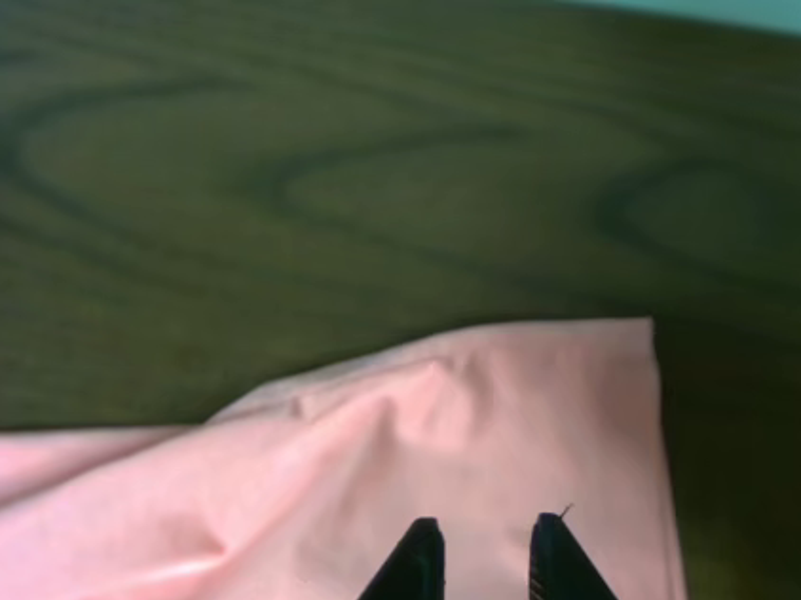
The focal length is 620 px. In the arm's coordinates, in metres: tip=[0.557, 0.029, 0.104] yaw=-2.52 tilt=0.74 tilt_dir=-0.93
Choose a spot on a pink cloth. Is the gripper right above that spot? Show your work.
Pink cloth: at (154, 553)
Spot straight below the gripper: (495, 549)
Error right in the picture ≈ -0.109 m
Error up in the picture ≈ -0.002 m
Picture right, in the arm's axes = (cos(yaw), sin(yaw)) = (cos(-2.52), sin(-2.52)) = (-0.813, -0.582)
Picture up, in the arm's axes = (-sin(yaw), cos(yaw)) = (0.582, -0.813)
Move = error right · picture right + error up · picture up = -0.109 · (-0.813, -0.582) + (-0.002) · (0.582, -0.813) = (0.087, 0.065) m
Goal = tip + move = (0.557, 0.029) + (0.087, 0.065) = (0.644, 0.094) m
Distance to move = √(0.087² + 0.065²) = 0.109 m
Lined up (within 0.02 m)? 0.109 ≥ 0.02, so no
